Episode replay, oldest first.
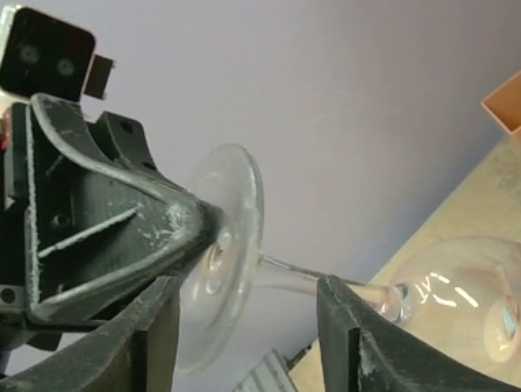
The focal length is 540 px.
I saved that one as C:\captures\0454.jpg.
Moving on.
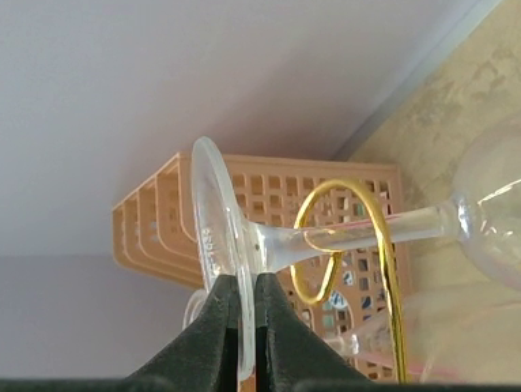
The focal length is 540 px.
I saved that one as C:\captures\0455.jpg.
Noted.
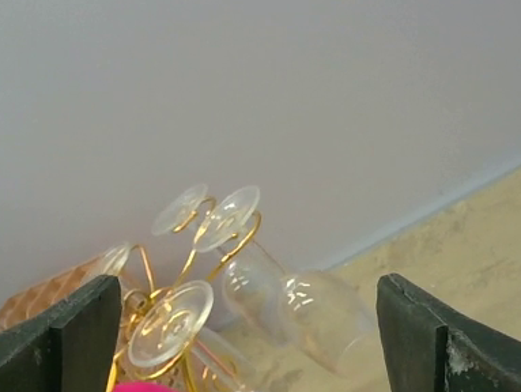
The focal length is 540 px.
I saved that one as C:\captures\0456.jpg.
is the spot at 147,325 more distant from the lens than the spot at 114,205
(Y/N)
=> N
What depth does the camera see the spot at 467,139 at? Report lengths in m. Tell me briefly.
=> 0.805 m, roughly.
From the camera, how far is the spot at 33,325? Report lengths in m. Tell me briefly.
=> Roughly 0.103 m.
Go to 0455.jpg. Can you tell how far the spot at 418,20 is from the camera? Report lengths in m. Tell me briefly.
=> Around 0.576 m.
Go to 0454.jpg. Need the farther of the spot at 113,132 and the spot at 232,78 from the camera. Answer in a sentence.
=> The spot at 232,78 is farther.
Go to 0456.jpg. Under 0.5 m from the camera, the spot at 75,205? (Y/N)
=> N
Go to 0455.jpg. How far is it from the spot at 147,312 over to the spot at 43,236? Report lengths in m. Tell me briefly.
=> Just about 0.219 m.
